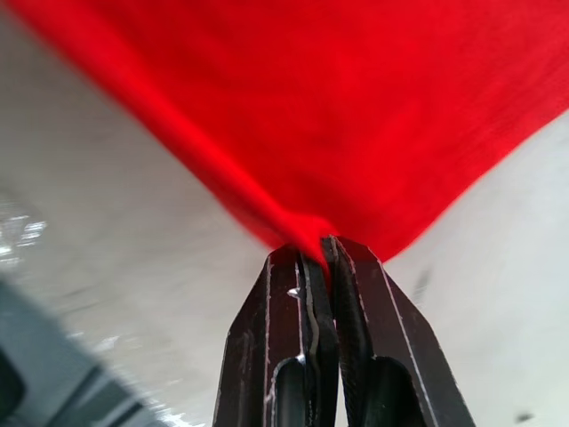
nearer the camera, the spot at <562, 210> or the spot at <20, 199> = The spot at <20, 199>.
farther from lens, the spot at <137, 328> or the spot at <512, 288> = The spot at <512, 288>.
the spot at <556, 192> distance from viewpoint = 5.3in.
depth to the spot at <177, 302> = 4.5in.
